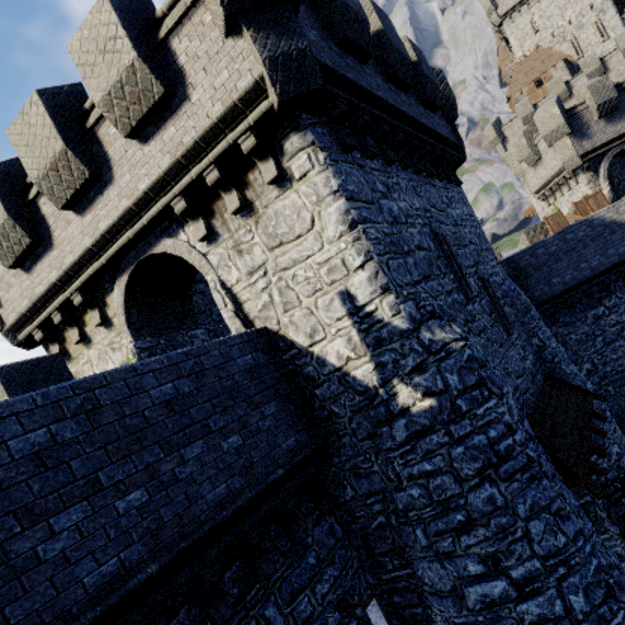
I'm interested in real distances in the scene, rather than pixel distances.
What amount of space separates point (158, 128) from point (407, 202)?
516 centimetres

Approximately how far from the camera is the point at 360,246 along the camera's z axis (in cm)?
858

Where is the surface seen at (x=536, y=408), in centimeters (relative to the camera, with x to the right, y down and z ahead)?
(555, 237, 1114)

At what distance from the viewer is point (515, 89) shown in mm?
54004

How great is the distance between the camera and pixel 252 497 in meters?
7.44

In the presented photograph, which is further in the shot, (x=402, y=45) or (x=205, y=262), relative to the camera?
(x=402, y=45)

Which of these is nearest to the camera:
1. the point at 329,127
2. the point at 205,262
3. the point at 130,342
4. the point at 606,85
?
the point at 329,127

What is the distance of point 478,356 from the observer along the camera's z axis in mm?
8337

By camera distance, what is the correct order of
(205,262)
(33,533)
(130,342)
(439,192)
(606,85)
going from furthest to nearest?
(606,85) → (439,192) → (130,342) → (205,262) → (33,533)

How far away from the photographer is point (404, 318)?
838 cm

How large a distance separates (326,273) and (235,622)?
19.2 ft

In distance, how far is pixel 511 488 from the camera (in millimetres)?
7625

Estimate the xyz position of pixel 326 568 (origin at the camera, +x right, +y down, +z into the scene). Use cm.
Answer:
(25, 477, 853)

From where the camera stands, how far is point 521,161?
1224 inches

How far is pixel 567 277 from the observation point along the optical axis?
21.4 m

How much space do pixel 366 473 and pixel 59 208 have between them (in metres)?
8.48

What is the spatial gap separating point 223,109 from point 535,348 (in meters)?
11.4

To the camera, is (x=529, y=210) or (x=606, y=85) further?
(x=529, y=210)

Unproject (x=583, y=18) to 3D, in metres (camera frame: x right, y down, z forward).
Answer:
(28.94, -30.97, 51.73)

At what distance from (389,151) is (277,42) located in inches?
160

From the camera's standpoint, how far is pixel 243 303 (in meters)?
10.1

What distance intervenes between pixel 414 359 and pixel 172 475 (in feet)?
14.0

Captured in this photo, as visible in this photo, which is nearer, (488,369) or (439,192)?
(488,369)
